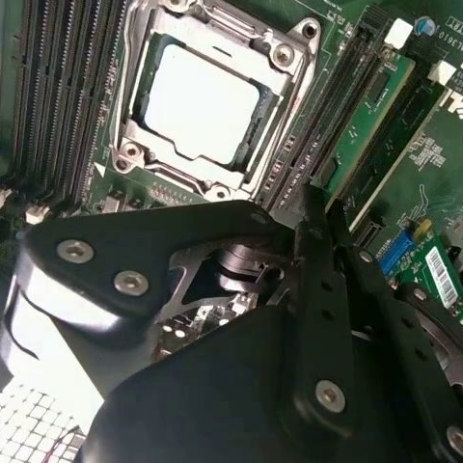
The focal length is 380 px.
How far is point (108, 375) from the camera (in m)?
0.069
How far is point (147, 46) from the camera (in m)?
0.157
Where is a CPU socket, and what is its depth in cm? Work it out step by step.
Pixel: (216, 82)
Edge pixels: (121, 85), (296, 113)
Apparent span = √((296 - 121)² + (113 - 85)²) = 177 px
True span ≈ 7.8 cm
Depth = focal length · true span / apparent span = 380 · 7.8 / 177 = 16.7 cm
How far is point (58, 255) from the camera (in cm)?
7.1
